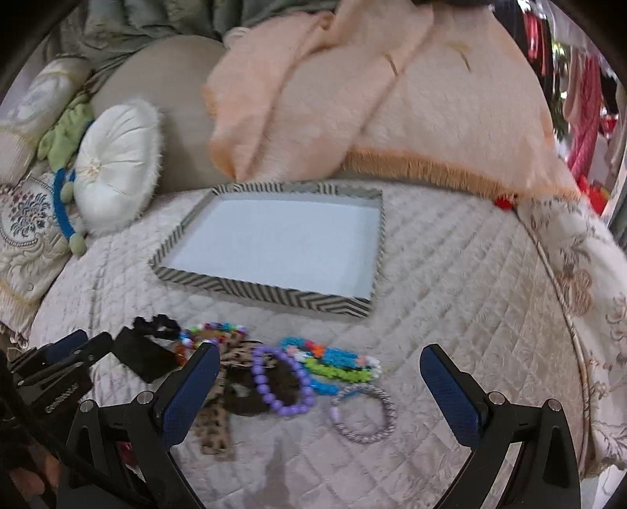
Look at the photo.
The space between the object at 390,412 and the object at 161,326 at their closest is 0.19 m.
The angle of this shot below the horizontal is 43°.
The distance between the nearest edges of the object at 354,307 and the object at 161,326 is 0.05 m.
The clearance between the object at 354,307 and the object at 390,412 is 0.08 m.
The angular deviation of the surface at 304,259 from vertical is 90°.
